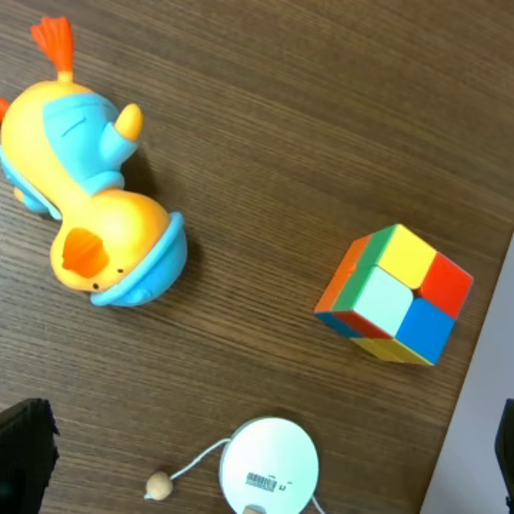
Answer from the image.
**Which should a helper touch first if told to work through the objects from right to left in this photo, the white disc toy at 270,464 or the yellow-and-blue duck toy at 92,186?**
the white disc toy

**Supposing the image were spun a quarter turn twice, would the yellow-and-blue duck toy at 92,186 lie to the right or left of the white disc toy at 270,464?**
right

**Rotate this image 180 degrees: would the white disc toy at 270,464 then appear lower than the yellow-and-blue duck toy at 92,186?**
no

